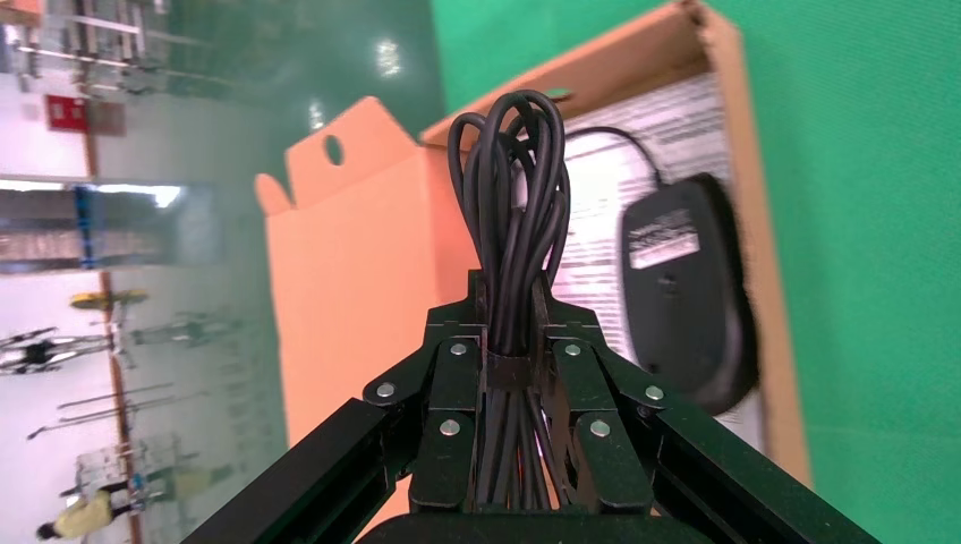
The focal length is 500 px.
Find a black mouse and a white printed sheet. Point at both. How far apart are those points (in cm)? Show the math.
Black mouse: pixel (680, 295), depth ~ 20.6 cm
White printed sheet: pixel (647, 149), depth ~ 23.4 cm
Gap across the image ~ 6.9 cm
Depth gap = 23.4 - 20.6 = 2.8 cm
Distance = sqrt(gap across the image**2 + depth gap**2) = sqrt(6.9**2 + 2.8**2) = 7.4 cm
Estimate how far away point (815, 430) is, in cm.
20.0
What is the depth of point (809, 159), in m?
0.192
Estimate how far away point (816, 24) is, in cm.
18.6
